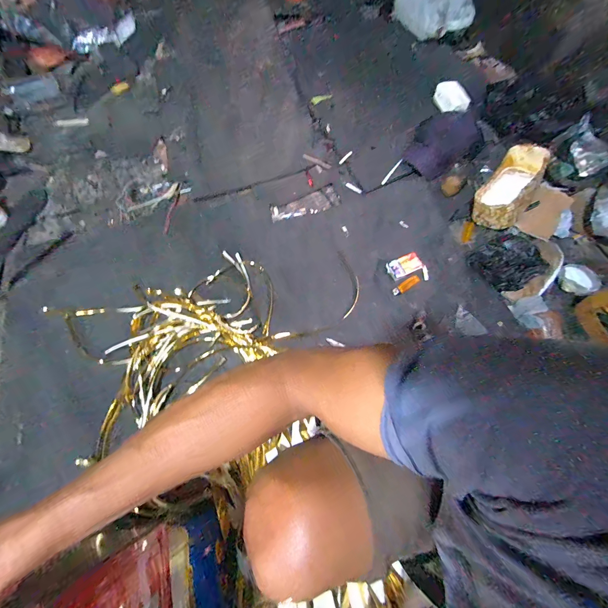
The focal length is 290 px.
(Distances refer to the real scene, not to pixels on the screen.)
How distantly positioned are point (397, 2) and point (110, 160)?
3.720 feet

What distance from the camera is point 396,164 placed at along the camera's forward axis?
876mm

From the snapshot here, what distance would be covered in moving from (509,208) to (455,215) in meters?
0.129

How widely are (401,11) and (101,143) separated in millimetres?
1146

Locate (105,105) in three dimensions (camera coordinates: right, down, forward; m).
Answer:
(-0.728, -0.730, 1.077)

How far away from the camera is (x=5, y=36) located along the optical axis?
1.075 m

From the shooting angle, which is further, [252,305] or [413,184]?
[413,184]

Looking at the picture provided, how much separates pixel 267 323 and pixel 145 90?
1024 mm

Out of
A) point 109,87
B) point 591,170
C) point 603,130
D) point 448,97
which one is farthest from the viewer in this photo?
point 109,87

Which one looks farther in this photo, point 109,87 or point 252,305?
point 109,87

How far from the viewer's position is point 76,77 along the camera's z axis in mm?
1129

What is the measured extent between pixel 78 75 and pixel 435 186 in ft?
4.585

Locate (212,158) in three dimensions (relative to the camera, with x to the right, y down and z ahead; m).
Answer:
(-0.294, -0.469, 0.945)

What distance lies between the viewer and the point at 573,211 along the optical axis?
2.452 feet

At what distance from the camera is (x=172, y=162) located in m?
0.955

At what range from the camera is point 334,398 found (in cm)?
25.2

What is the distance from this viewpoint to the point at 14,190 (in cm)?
95.5

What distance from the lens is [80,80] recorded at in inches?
44.21

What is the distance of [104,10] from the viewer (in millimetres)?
1174

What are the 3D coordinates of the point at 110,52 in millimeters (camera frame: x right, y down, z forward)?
(-771, -1005, 1171)

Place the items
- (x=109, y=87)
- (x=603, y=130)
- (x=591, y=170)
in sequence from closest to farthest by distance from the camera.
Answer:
(x=603, y=130)
(x=591, y=170)
(x=109, y=87)

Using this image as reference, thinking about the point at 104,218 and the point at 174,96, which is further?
the point at 174,96

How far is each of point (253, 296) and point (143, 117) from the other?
32.24 inches
